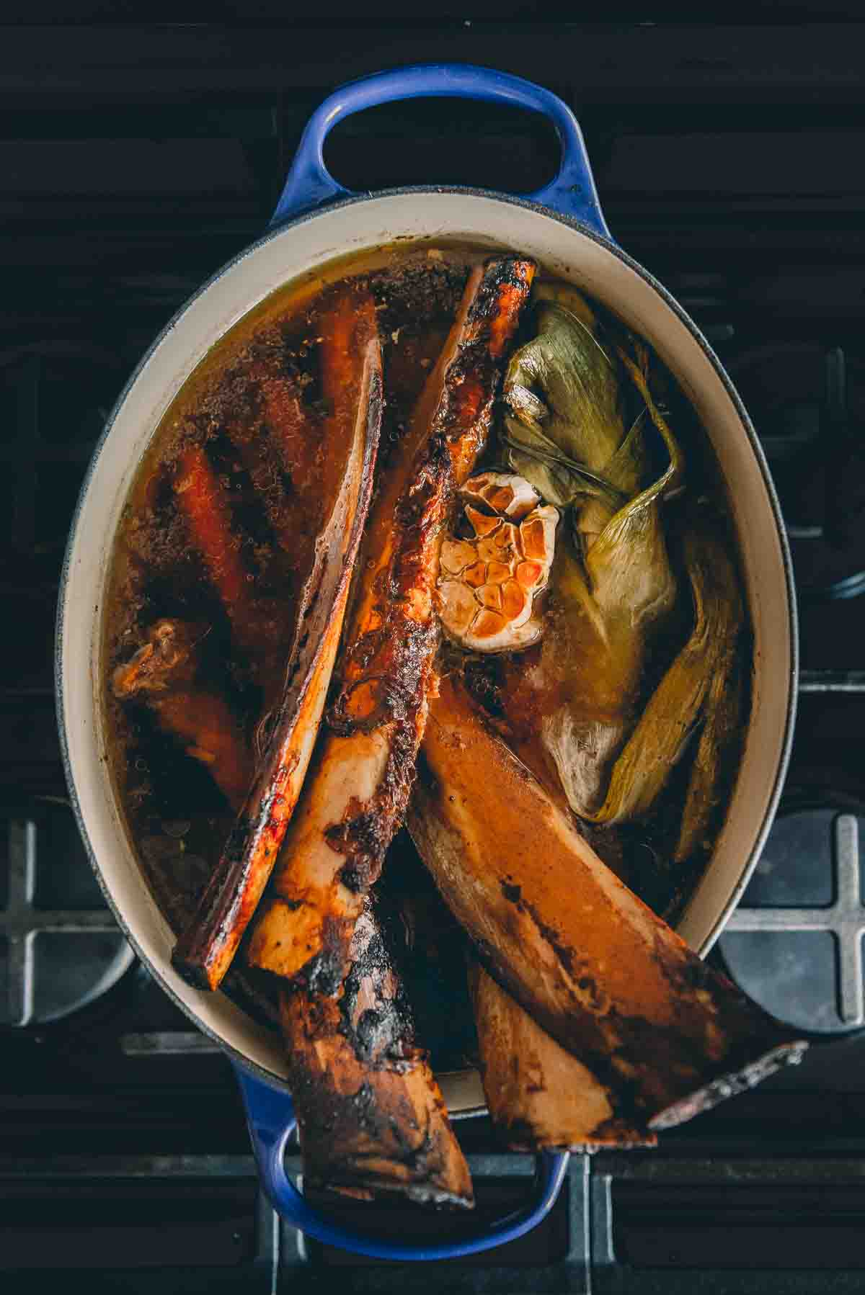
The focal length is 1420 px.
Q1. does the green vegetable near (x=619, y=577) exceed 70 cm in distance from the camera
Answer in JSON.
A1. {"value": false}

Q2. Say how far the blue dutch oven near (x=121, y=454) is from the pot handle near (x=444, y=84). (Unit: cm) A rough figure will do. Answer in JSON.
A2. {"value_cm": 17}

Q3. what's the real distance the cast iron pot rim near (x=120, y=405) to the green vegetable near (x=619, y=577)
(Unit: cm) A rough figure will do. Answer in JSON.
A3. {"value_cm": 18}

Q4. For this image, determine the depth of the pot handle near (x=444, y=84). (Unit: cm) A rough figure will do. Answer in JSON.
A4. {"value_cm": 48}

